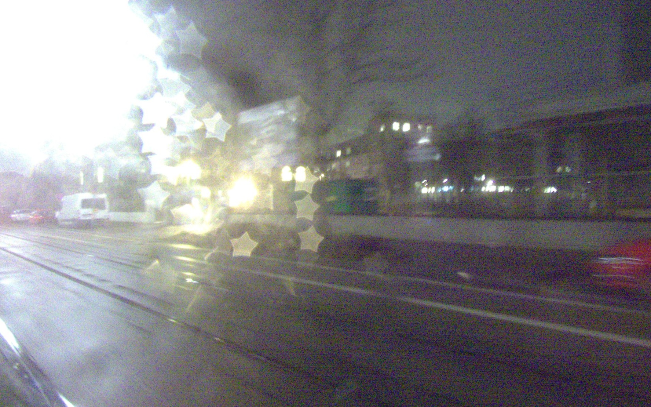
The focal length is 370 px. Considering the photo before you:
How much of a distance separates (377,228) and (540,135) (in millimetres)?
9189

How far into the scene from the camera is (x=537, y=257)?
9681 millimetres

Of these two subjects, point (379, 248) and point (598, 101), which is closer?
point (379, 248)

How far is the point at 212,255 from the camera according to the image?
451 inches

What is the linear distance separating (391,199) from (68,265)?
10758 mm

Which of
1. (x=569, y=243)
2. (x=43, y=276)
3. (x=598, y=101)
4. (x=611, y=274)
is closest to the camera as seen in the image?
(x=611, y=274)

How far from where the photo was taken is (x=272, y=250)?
11906 millimetres

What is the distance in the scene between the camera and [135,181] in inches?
1867

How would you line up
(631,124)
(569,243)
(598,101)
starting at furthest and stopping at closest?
(598,101), (631,124), (569,243)

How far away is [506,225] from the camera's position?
38.4 ft

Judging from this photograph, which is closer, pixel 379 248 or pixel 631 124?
pixel 379 248

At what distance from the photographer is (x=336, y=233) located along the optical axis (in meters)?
12.0

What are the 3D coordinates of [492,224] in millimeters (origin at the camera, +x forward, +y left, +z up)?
(11979, -5459, -659)

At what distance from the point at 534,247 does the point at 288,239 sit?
7648mm

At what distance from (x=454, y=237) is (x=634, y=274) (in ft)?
22.4

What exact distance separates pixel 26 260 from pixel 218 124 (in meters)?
29.8

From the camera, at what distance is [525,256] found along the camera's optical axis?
9.82m

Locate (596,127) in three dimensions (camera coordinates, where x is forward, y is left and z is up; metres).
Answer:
(14.47, -10.72, 2.94)

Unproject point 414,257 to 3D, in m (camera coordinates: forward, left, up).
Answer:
(9.68, -2.35, -1.38)

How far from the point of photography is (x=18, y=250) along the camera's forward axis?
1333 centimetres

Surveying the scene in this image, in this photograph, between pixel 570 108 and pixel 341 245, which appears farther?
pixel 570 108

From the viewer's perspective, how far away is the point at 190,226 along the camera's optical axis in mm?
27083

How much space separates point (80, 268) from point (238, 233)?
215 inches
